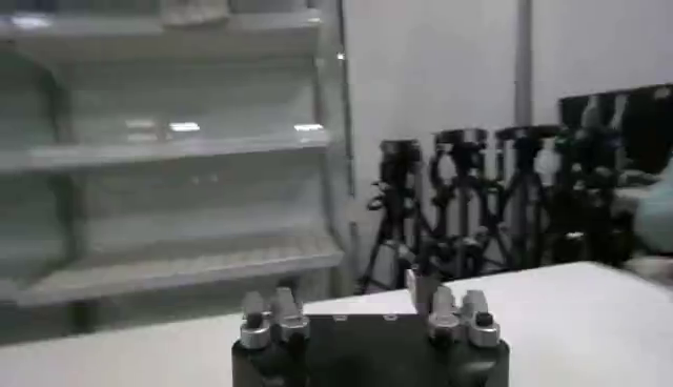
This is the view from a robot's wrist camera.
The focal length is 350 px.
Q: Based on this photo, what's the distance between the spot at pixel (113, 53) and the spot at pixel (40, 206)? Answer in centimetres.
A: 60.2 cm
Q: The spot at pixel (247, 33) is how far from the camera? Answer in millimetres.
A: About 1043 mm from the camera.
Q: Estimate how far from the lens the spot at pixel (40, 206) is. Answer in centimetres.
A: Close to 121.4 cm.
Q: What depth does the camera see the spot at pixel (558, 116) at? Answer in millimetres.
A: 1805 mm from the camera.
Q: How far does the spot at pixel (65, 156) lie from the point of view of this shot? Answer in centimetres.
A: Maybe 93.0 cm.
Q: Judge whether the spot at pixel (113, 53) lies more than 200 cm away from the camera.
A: No.
